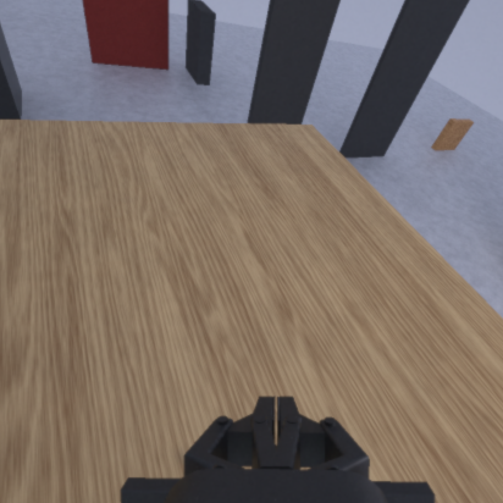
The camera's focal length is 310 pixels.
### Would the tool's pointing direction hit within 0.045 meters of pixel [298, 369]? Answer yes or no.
no

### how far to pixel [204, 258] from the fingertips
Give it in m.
It measures 0.364 meters.

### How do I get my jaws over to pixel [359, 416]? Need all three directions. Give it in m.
About 0.101 meters right, 0.130 meters down and 0.227 meters forward.

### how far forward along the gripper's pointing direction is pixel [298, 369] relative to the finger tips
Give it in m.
0.250 meters forward.

